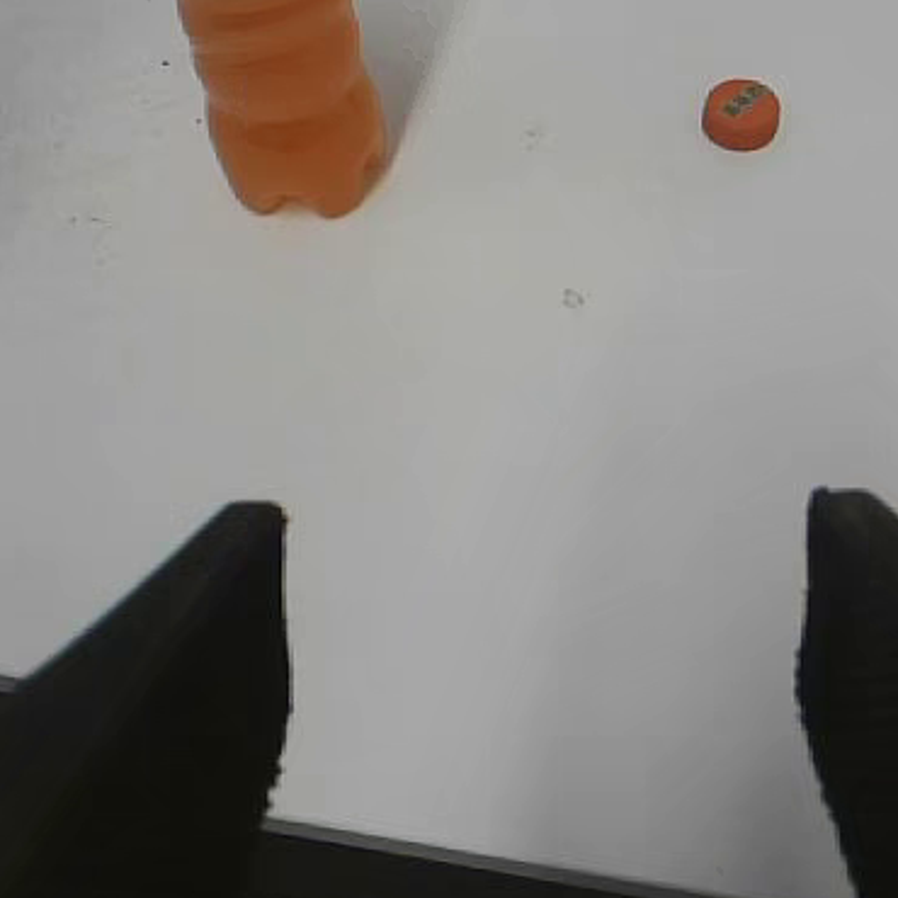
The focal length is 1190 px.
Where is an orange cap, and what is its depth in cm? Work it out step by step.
Position in the image: (743, 108)
Opposite edges: (705, 114), (780, 114)
Apparent size = 780 - 705 = 75 px
Physical size ≈ 2.9 cm
Depth = focal length * physical size / apparent size = 1190 * 2.9 / 75 = 46.0 cm
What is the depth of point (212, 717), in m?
0.10
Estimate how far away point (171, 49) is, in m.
0.50
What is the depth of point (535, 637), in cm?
35.5
